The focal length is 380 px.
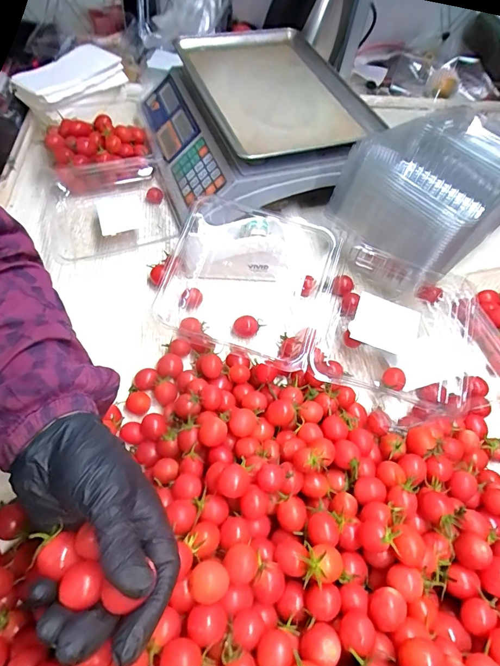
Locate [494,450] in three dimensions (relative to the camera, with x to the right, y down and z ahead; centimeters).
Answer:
(26.8, 12.8, 41.4)

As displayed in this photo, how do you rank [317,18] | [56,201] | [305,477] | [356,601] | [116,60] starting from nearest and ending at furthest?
[356,601], [305,477], [56,201], [116,60], [317,18]

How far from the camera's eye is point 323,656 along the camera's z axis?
0.247m

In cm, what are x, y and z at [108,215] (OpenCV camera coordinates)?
(-21.6, -18.1, 58.1)

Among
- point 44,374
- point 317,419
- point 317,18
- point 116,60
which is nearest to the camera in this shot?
point 44,374

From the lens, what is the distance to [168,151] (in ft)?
2.115

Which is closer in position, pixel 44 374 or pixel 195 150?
pixel 44 374

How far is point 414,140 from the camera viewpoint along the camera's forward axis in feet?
1.990

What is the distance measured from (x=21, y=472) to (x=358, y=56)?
3.819ft

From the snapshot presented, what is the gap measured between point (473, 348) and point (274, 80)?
0.504 meters

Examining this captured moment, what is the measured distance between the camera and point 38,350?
0.264 metres

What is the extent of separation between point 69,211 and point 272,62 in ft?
1.378

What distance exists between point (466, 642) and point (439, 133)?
1.947ft

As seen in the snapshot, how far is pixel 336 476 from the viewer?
0.357 m

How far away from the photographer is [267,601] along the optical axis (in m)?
0.277

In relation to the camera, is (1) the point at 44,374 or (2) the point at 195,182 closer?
(1) the point at 44,374

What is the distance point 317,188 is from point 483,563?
0.503 metres

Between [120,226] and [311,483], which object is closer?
[311,483]

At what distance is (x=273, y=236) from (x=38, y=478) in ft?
1.261

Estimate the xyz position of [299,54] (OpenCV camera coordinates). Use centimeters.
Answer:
(9.2, -52.1, 70.8)

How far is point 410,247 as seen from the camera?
18.90 inches

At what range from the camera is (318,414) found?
389 millimetres

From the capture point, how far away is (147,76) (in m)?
0.798
